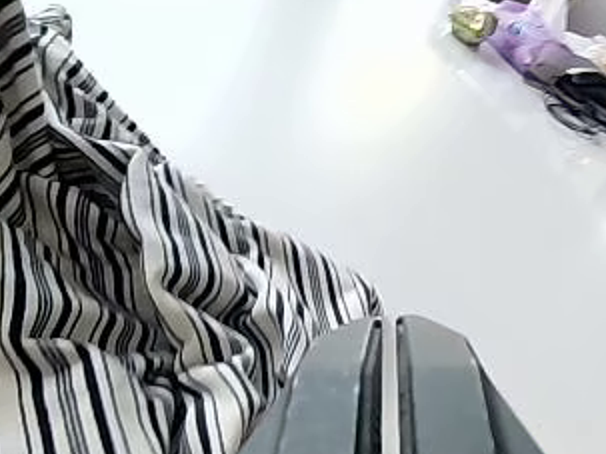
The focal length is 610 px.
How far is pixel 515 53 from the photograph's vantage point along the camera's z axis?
3.131ft

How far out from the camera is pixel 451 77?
773mm

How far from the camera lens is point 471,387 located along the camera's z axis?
7.0 centimetres

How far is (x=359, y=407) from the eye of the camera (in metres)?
0.071

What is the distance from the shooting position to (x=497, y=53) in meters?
0.957

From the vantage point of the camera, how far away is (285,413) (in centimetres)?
7.0

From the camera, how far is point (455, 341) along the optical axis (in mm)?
80

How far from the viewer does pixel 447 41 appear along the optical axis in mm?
880

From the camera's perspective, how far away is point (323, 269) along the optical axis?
0.328 meters
